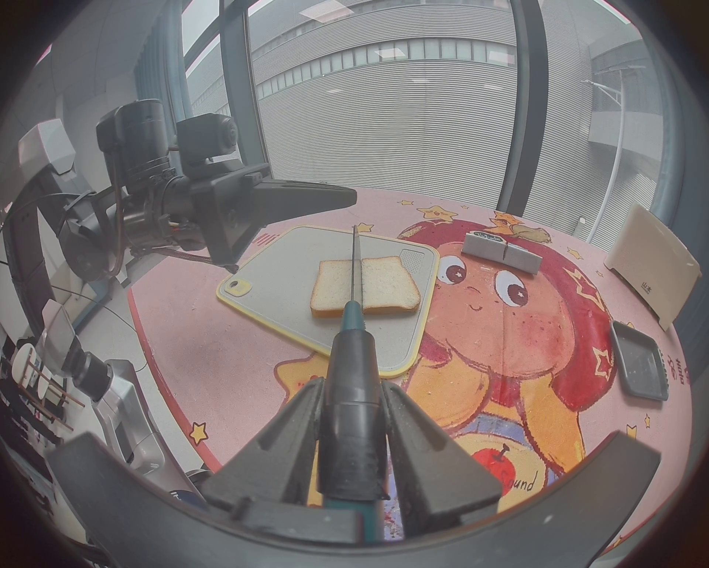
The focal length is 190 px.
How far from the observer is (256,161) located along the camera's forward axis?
1.07 metres

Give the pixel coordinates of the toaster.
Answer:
(653, 266)

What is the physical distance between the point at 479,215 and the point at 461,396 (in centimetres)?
38.9

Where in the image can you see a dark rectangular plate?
[637, 361]

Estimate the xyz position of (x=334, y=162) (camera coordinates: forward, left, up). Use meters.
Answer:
(0.961, 0.110, 0.681)

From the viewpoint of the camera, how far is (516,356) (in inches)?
5.40

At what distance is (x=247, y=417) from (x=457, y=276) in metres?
0.26

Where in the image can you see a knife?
(354, 260)

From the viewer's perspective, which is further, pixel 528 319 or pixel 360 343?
pixel 528 319

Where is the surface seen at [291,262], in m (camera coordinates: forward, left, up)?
(0.258, 0.086, 0.030)

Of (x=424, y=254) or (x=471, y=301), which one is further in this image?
(x=424, y=254)

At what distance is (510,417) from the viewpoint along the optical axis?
0.336 ft

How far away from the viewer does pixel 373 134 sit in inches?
30.19

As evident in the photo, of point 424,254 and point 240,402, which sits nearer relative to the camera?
point 240,402

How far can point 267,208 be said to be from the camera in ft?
0.41

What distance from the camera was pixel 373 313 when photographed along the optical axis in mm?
182

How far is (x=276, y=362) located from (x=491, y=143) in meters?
0.97

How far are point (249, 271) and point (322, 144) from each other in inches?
39.70

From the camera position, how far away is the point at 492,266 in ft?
0.76

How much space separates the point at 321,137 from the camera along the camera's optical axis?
2.911 feet
